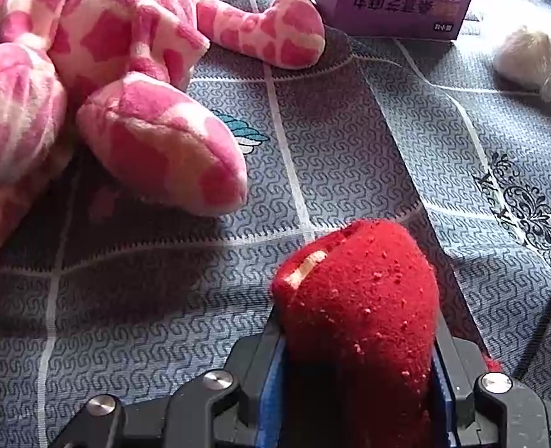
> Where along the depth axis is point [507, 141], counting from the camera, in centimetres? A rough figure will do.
18 centimetres
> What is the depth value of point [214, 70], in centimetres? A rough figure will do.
21 centimetres
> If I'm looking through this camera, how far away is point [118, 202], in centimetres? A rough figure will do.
15 centimetres
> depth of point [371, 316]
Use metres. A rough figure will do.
0.09 metres
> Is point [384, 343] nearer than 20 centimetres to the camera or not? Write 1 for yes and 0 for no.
1
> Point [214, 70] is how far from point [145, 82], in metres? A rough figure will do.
0.10 metres
